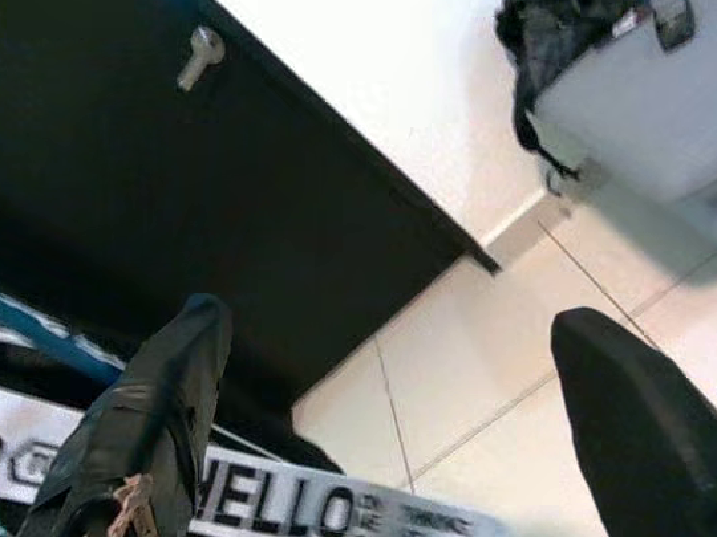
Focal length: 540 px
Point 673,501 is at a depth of 70 mm.
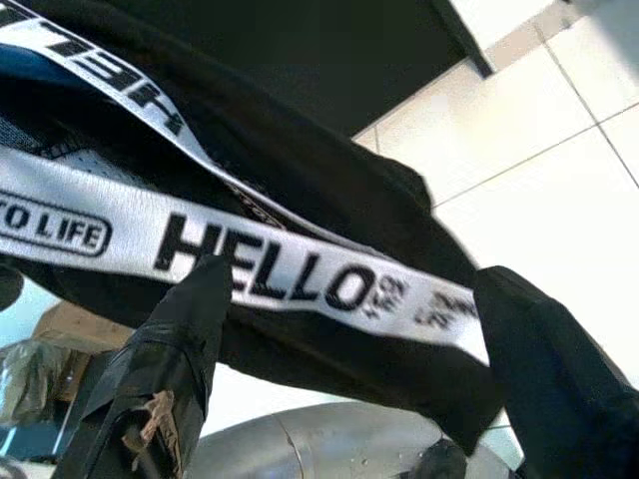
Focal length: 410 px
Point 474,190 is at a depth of 921 mm.
